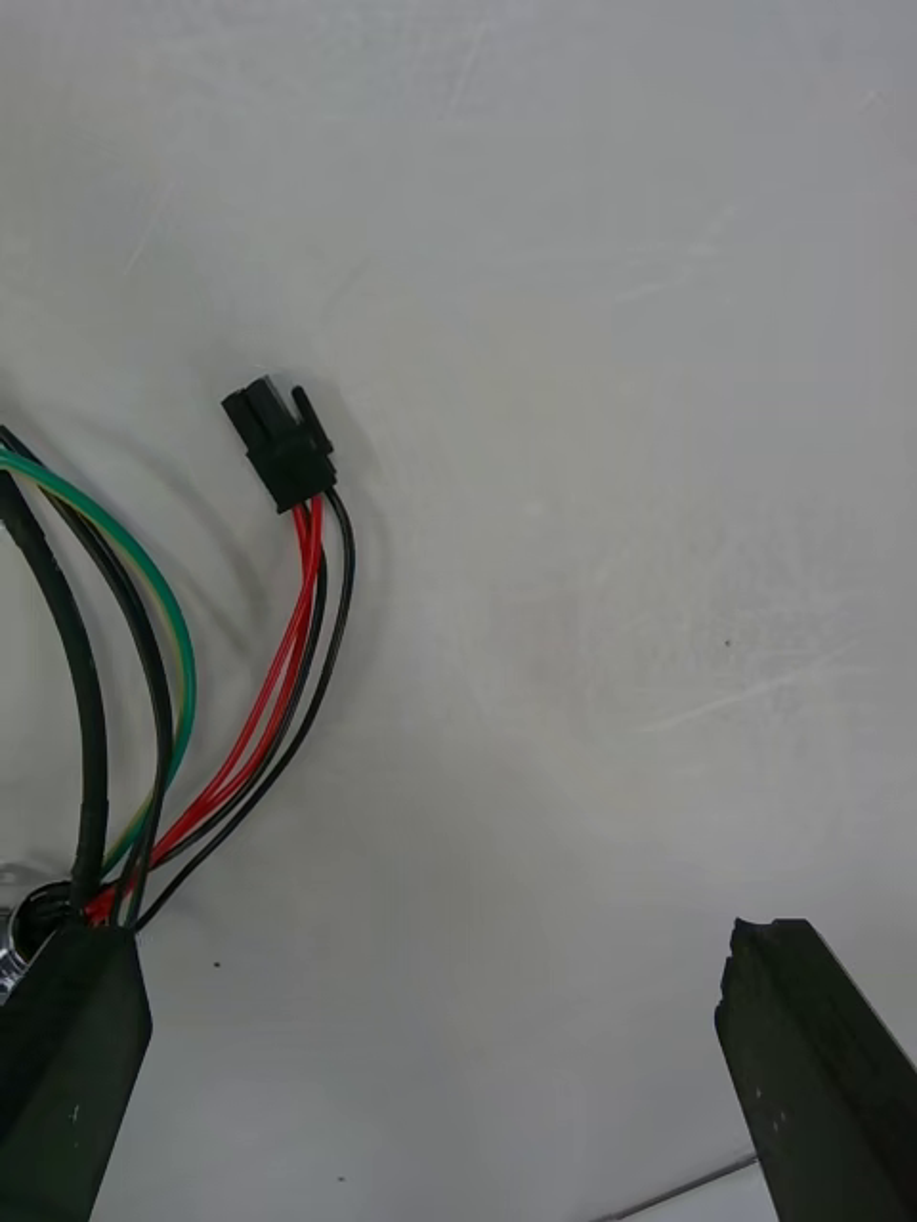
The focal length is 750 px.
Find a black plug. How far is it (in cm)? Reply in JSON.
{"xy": [281, 443], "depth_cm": 16.4}
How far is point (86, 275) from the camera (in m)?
0.15
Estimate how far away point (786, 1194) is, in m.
0.09
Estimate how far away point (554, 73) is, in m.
0.15
